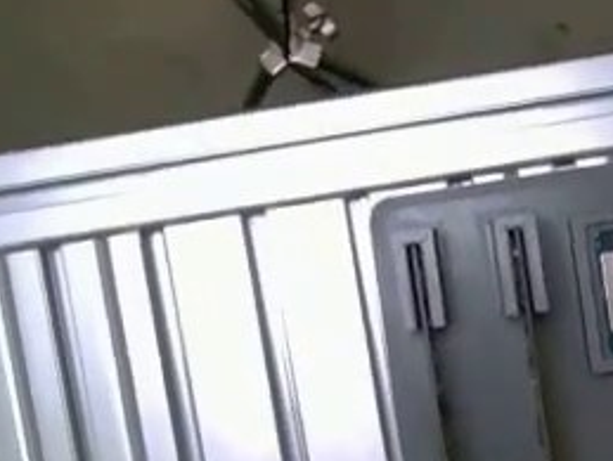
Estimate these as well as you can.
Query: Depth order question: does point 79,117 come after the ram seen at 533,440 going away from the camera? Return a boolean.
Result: True
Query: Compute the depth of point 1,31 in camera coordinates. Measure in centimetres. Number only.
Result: 132.4
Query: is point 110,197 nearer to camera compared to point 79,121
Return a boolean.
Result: True
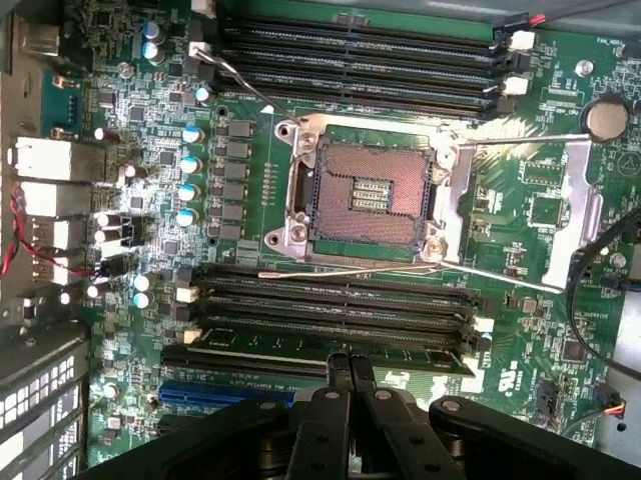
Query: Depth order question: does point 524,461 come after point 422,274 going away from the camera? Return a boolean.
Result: False
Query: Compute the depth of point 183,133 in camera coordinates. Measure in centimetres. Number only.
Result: 19.1
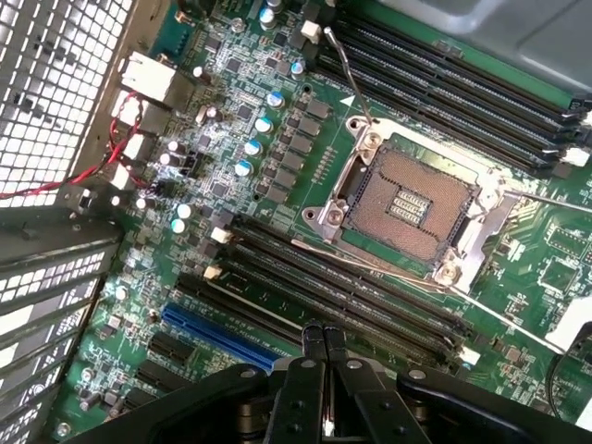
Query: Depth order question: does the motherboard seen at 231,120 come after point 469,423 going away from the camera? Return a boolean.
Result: True
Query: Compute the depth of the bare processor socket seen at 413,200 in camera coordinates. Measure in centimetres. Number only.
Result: 20.1
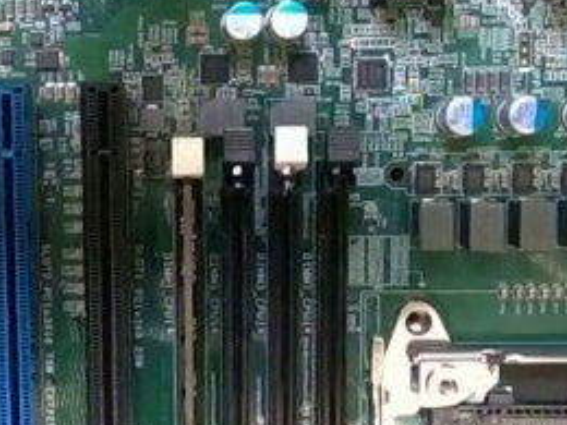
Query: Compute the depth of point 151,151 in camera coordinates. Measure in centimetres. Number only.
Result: 18.7
